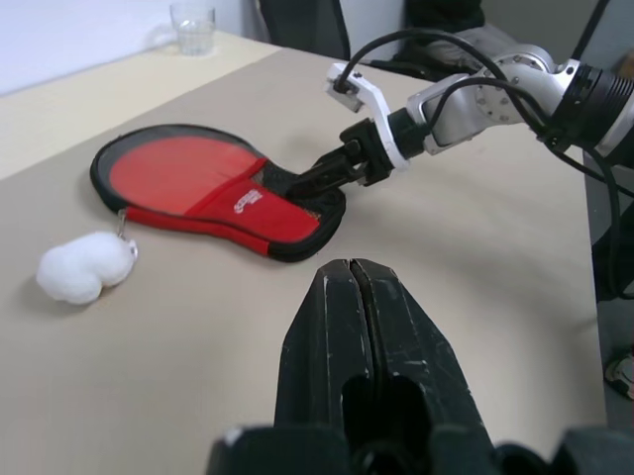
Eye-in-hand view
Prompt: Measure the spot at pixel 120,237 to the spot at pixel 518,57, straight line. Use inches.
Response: My estimate is 14.4 inches.

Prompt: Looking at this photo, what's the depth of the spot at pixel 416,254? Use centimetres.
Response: Looks like 37.6 centimetres.

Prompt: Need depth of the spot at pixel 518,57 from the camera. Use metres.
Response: The camera is 0.298 metres from the spot at pixel 518,57.

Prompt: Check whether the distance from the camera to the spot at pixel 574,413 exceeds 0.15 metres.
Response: yes

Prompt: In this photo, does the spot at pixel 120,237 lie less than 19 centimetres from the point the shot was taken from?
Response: no

